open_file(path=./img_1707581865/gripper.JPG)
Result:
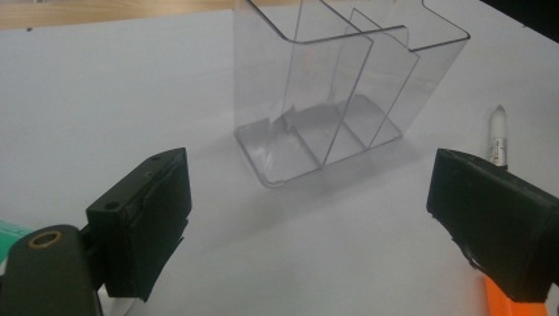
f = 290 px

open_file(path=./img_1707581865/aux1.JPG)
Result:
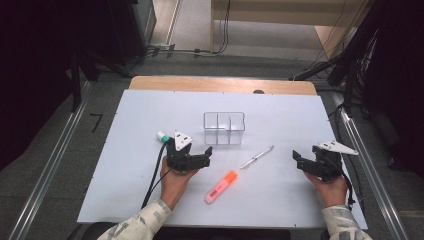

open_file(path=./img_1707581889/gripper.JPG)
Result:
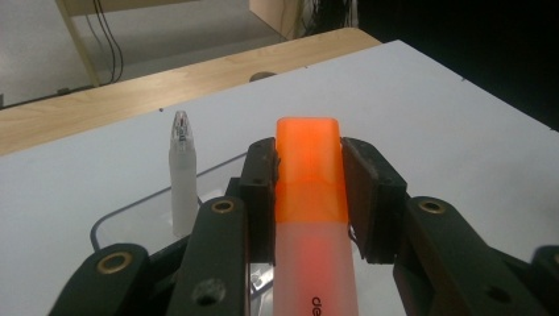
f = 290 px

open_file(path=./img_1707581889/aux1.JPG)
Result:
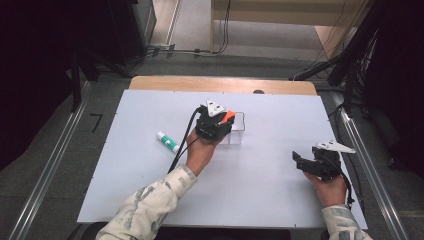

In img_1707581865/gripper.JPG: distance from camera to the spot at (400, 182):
202 mm
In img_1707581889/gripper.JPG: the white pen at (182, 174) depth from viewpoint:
120 mm
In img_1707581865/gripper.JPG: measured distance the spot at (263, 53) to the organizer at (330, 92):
36 mm
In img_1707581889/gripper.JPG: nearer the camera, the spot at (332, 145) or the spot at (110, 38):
The spot at (332, 145)
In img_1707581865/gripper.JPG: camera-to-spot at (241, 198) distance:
179 mm
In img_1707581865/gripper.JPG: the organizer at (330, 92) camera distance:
136 mm
